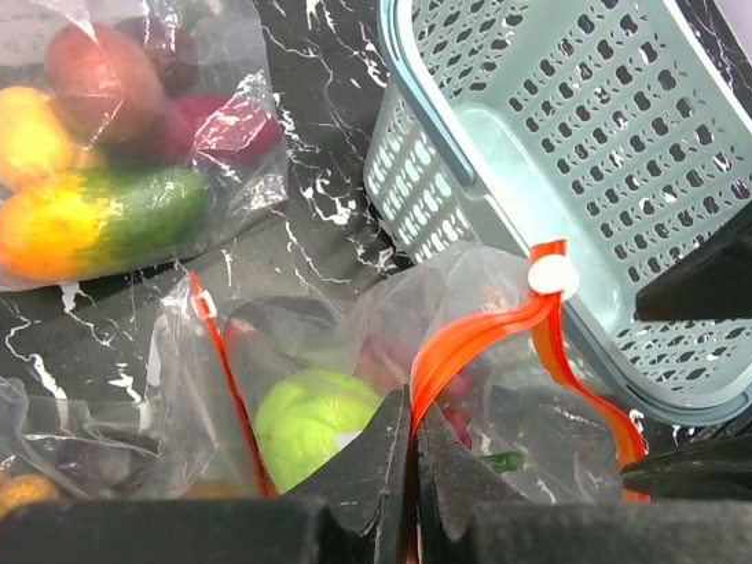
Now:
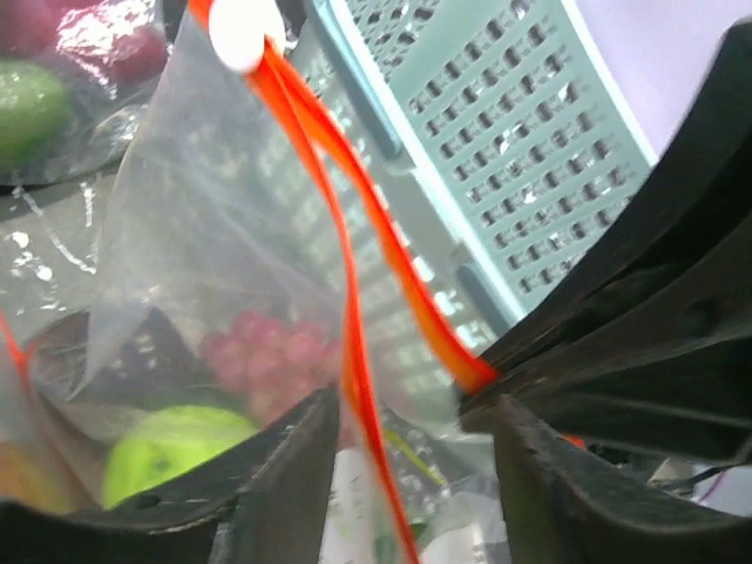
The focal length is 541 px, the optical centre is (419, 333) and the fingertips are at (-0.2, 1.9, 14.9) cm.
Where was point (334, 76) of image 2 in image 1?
[415, 122]
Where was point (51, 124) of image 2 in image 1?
[195, 213]
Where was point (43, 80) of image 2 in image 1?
[186, 181]
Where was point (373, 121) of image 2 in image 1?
[450, 157]
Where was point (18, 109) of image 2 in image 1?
[171, 208]
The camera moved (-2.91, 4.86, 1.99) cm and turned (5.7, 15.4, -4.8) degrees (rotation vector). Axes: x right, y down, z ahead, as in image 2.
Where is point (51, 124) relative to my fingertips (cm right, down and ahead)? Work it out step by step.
In image 1: (195, 213)
Lens distortion: small
With the camera's turn undone = (195, 213) rotated by (-5.7, -15.4, 4.8) degrees = (17, 226)
Disparity in y = 226 - 124 = 102 px
Pixels from centre = 226 - 333 = -107 px
Depth = (focal length * move down - pixels from centre * move ahead) / disparity = (541 * 4.86 - (-107) * 1.99) / 102 = (2629.26 - (-212.93)) / 102 = 2842.19 / 102 = 27.9 cm
Right of the camera: about -19.3 cm
Down from the camera: about -10.9 cm
From the fingertips = (right, down, depth) - fingertips = (-19.3, -10.9, 27.9) - (-0.2, 1.9, 14.9) = (-19.1, -12.8, 13.0) cm
Between the fingers? no
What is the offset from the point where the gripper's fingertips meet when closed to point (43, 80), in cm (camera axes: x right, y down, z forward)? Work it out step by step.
In image 1: (186, 181)
Lens distortion: small
With the camera's turn undone = (186, 181) rotated by (-5.7, -15.4, 4.8) degrees = (10, 189)
Disparity in y = 189 - 80 = 109 px
Pixels from centre = 189 - 333 = -144 px
Depth = (focal length * move down - pixels from centre * move ahead) / disparity = (541 * 4.86 - (-144) * 1.99) / 109 = (2629.26 - (-286.56)) / 109 = 2915.82 / 109 = 26.8 cm
Right of the camera: about -18.9 cm
Down from the camera: about -12.8 cm
From the fingertips = (right, down, depth) - fingertips = (-18.9, -12.8, 26.8) - (-0.2, 1.9, 14.9) = (-18.7, -14.7, 11.9) cm
Between the fingers? no
